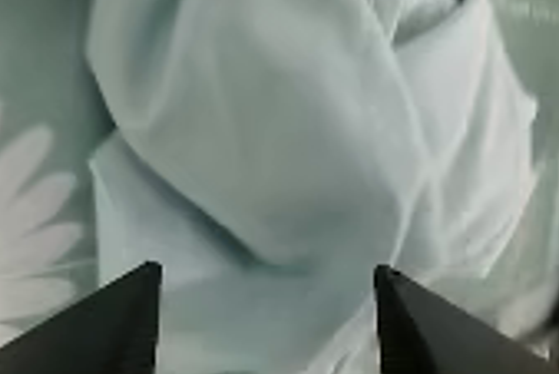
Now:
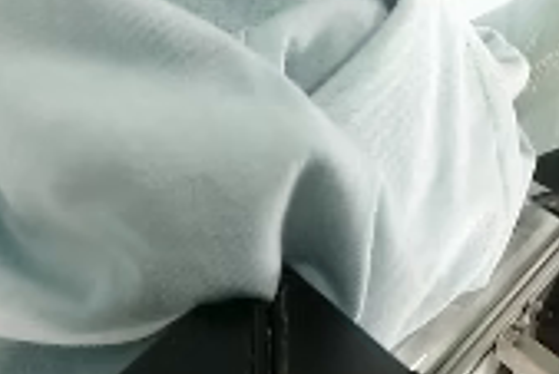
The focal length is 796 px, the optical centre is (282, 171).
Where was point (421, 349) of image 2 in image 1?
out of view
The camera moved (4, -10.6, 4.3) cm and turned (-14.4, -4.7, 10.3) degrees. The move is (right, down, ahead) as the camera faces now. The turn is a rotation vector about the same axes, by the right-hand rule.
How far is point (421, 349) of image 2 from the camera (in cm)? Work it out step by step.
Same point in image 1: out of view, so can't triangulate
Depth by eye ~ 48.2 cm
